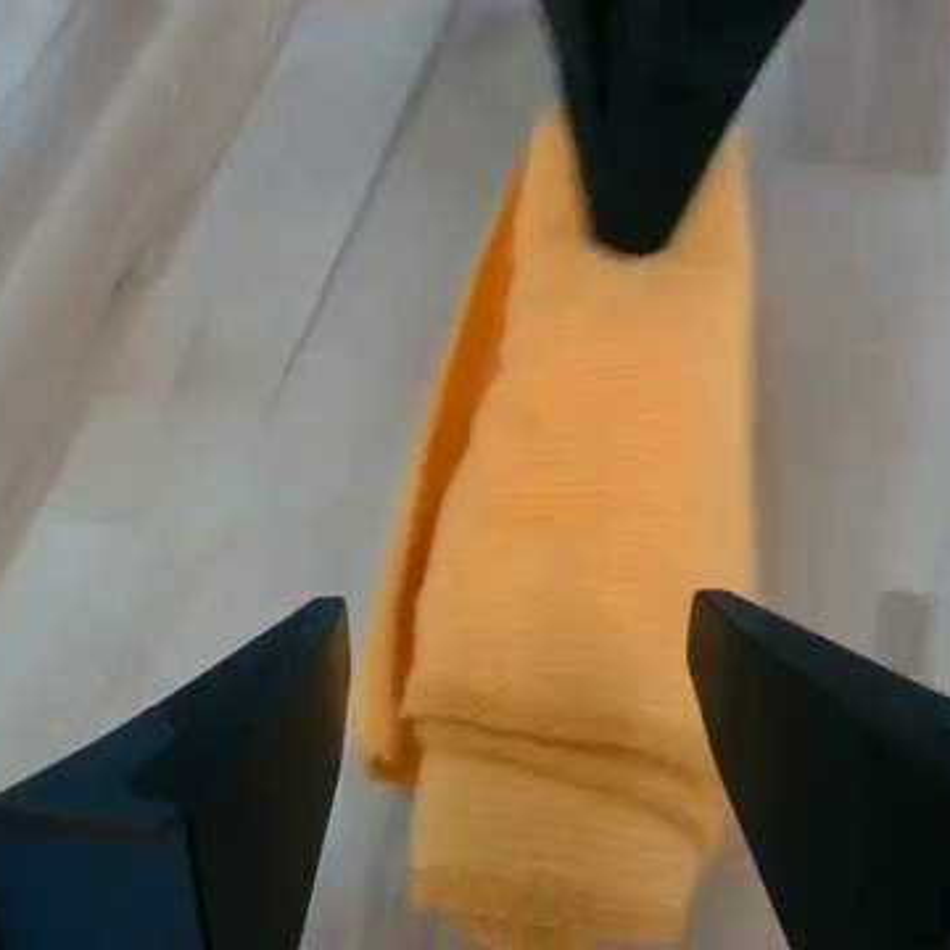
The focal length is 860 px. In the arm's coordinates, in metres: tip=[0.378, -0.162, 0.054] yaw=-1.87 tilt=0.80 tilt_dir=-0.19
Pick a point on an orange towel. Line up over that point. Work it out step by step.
Orange towel: at (576, 497)
Where the gripper would land: (520, 687)
Error right in the picture ≈ 0.011 m
Error up in the picture ≈ 0.035 m
Picture right, in the arm's axes = (cos(yaw), sin(yaw)) = (cos(-1.87), sin(-1.87)) = (-0.295, -0.956)
Picture up, in the arm's axes = (-sin(yaw), cos(yaw)) = (0.956, -0.295)
Move = error right × picture right + error up × picture up = 0.011 × (-0.295, -0.956) + 0.035 × (0.956, -0.295) = (0.030, -0.021) m
Target = tip + move = (0.378, -0.162) + (0.030, -0.021) = (0.408, -0.183) m
Distance to move = √(0.030² + (-0.021)²) = 0.037 m
Lined up already (within 0.02 m)? 0.037 ≥ 0.02, so no
